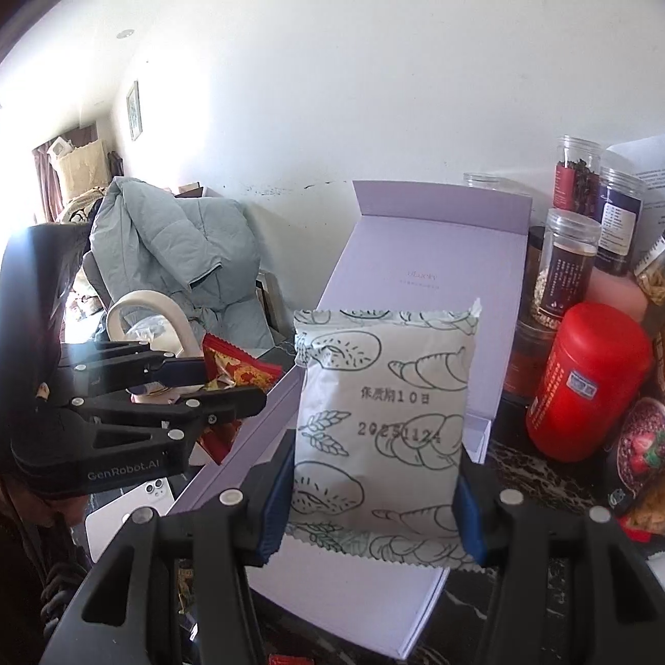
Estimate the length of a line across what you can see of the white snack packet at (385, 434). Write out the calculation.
True size ≈ 5.2 cm
Endpoints: (296, 433), (462, 435)
Apparent size = √((462 - 296)² + (435 - 433)²) = 166 px
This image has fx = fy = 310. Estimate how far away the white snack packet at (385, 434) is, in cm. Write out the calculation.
Depth = focal length · true size / apparent size = 310 · 5.2 / 166 = 9.7 cm
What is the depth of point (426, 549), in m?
0.086
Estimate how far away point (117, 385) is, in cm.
14.4
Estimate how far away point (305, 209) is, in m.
0.683
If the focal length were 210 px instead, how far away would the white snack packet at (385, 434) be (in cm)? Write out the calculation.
Depth = focal length · true size / apparent size = 210 · 5.2 / 166 = 6.6 cm
